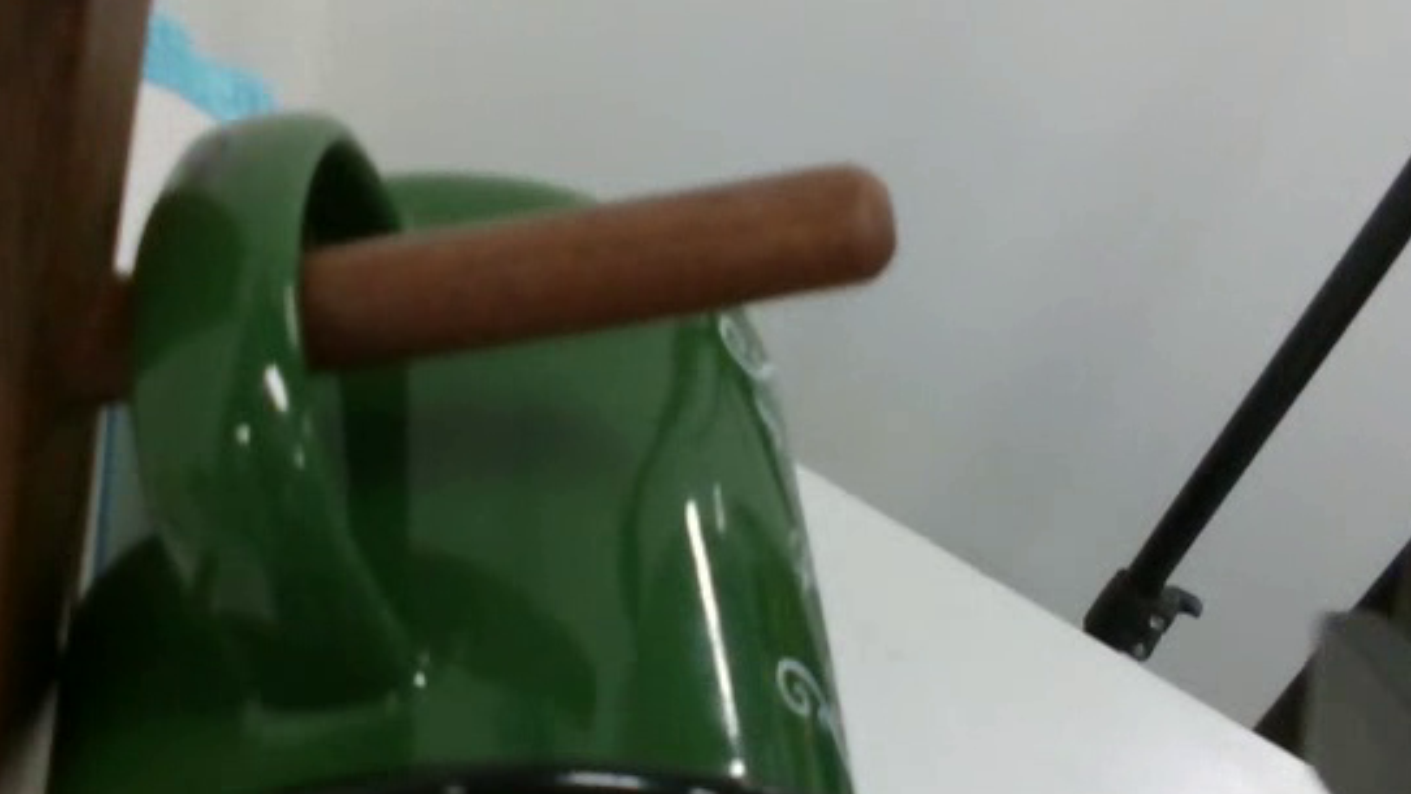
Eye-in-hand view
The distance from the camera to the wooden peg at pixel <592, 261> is 12 centimetres.
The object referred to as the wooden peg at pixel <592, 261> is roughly 5 centimetres long.
